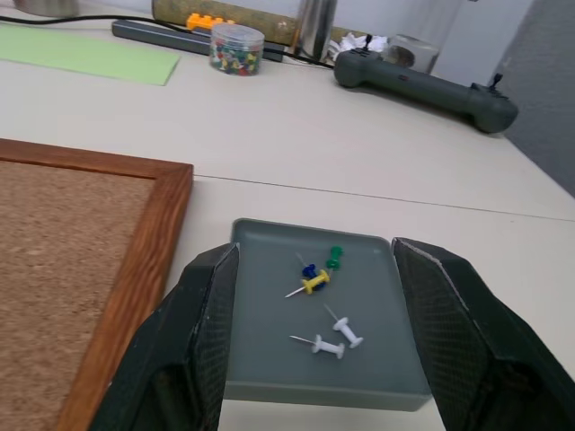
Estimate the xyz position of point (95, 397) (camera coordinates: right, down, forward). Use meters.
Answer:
(-0.061, 0.059, 0.114)

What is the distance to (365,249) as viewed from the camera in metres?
0.23

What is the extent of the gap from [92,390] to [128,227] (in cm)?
8.0

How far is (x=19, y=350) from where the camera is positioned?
0.12m

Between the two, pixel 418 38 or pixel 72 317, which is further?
pixel 418 38

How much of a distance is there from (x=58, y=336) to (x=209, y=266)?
9.1 centimetres

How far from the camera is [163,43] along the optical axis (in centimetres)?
44.9

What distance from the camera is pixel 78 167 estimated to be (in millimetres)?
201

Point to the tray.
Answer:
[378,376]

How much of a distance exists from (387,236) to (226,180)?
0.388 feet

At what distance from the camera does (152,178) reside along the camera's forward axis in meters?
0.21

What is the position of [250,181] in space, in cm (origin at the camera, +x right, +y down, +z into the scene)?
(-2.3, -2.4, 25.3)

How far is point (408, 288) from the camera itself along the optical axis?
9.0 centimetres

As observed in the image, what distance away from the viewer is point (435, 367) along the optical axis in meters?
0.07

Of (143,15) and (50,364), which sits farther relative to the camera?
(143,15)

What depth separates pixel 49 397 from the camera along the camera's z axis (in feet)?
0.37

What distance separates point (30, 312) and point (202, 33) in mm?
454

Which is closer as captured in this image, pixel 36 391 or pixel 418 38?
pixel 36 391
